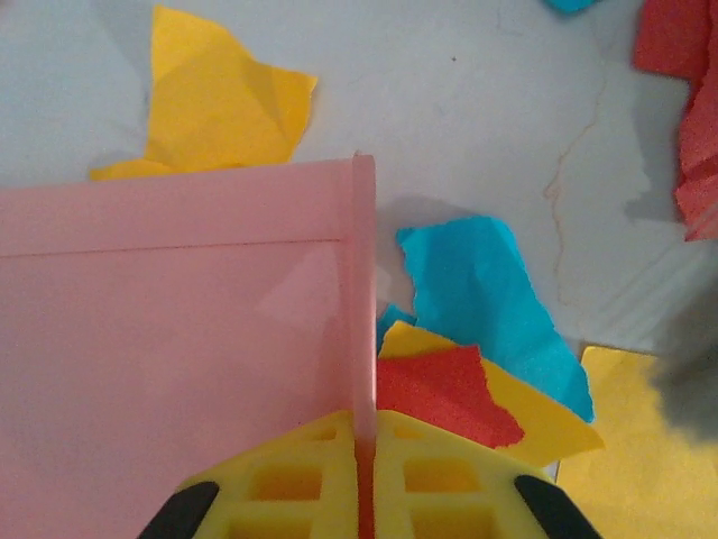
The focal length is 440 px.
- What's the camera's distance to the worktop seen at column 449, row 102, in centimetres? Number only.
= 11.5
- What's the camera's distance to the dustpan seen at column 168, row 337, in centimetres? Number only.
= 11.4
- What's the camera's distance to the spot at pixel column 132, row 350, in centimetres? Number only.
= 11.4
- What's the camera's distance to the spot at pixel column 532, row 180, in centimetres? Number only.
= 11.5
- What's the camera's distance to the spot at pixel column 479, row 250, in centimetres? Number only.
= 11.5
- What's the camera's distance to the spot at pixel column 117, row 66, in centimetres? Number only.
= 12.0
